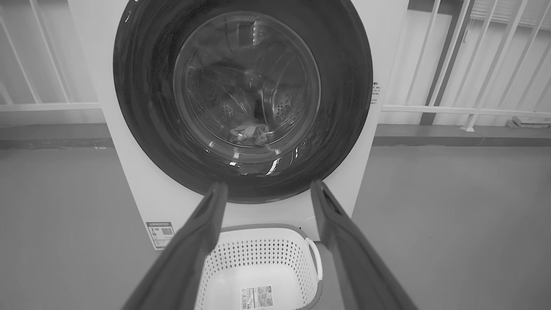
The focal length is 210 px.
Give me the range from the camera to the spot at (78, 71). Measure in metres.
0.889 m

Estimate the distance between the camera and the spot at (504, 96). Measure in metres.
1.244 m

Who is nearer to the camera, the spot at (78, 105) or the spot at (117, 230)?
the spot at (117, 230)

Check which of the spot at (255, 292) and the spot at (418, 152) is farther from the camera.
the spot at (418, 152)

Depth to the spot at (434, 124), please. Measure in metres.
1.431 m

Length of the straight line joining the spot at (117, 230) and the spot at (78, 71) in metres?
0.749 m

